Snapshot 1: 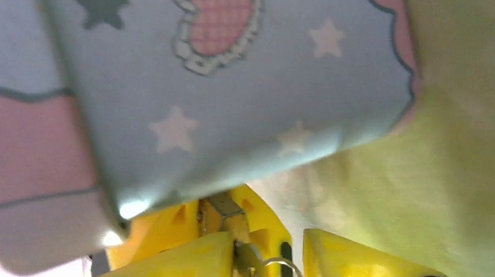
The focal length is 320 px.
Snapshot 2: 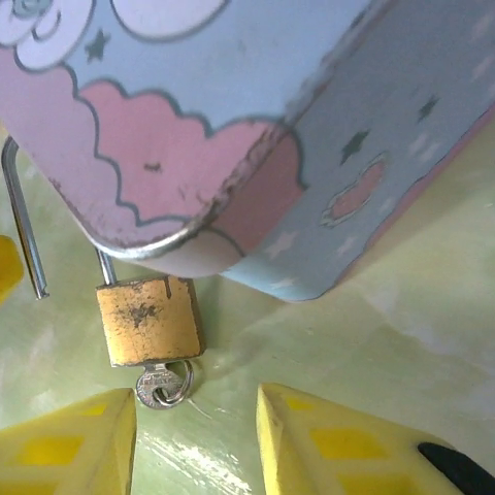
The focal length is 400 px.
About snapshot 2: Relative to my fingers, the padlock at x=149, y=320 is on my left.
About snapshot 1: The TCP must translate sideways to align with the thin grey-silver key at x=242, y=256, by 0.7 centimetres left.
